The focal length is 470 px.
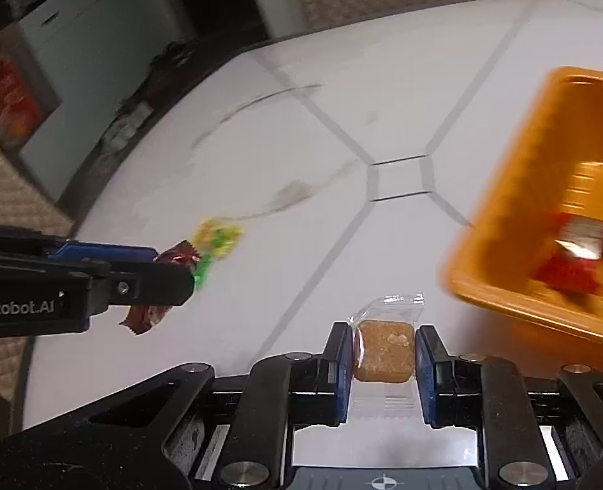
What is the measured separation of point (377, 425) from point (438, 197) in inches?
6.90

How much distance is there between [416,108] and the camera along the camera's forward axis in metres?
0.43

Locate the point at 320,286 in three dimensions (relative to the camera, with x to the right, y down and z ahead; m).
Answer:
(0.013, 0.028, 0.325)

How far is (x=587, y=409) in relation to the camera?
0.215 ft

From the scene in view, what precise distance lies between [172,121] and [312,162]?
26.6 centimetres

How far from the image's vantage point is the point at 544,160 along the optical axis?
259 mm

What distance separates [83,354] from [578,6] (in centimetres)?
66.8

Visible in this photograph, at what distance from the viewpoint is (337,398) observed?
0.09 meters

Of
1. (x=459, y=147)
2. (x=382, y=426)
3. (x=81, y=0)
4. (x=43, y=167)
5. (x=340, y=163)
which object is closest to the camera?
(x=382, y=426)

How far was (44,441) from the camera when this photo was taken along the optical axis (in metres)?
0.06

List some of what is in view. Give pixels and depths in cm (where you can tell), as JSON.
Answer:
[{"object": "clear-wrapped brown square candy", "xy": [383, 350]}, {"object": "orange tray", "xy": [512, 228], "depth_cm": 23.3}]

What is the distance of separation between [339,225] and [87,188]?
2.07 metres

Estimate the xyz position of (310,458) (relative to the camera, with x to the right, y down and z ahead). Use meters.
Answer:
(0.001, 0.118, 0.245)

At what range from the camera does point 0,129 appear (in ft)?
6.23

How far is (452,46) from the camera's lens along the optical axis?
0.49 metres

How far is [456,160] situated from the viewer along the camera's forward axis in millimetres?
360

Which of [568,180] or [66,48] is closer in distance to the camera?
[568,180]

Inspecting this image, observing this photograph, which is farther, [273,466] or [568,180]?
[568,180]
